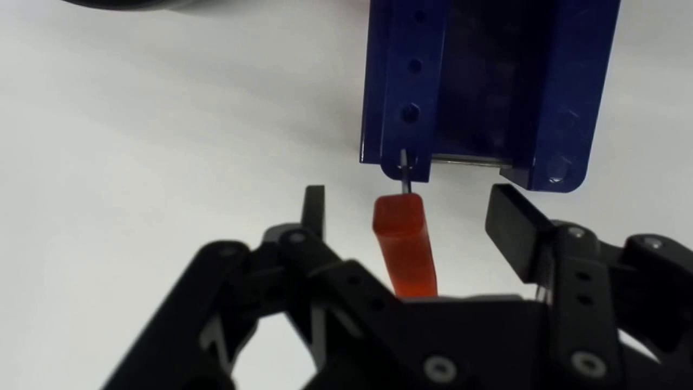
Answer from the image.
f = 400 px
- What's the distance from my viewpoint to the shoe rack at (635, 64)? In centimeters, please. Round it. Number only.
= not in the image
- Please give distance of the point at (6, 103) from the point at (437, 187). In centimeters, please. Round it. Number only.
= 34
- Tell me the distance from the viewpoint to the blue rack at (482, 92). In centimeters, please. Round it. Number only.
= 23
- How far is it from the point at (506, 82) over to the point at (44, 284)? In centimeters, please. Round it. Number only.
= 39
